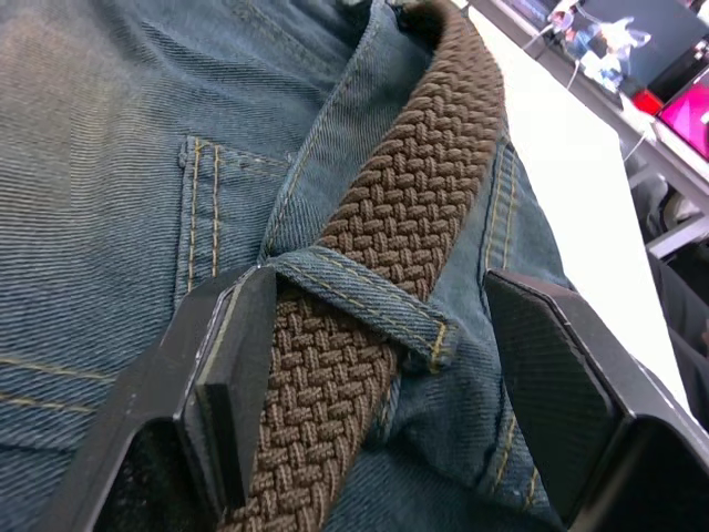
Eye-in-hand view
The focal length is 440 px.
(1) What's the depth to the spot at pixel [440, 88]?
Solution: It's roughly 12.1 centimetres from the lens.
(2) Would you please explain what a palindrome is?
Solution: A palindrome is a word or phrase that reads the same forwards and backwards, such as "level".
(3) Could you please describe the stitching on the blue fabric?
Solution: The blue fabric has lines of yellowish-tan stitching along its seams and edges.
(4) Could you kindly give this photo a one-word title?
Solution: Jeans
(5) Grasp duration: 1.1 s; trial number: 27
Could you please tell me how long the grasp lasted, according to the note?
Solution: 1.1 seconds
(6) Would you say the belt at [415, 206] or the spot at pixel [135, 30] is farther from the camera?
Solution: It would be the spot at pixel [135, 30].
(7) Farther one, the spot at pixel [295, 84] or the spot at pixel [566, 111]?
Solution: My answer is the spot at pixel [566, 111].
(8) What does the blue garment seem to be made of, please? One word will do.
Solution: Denim
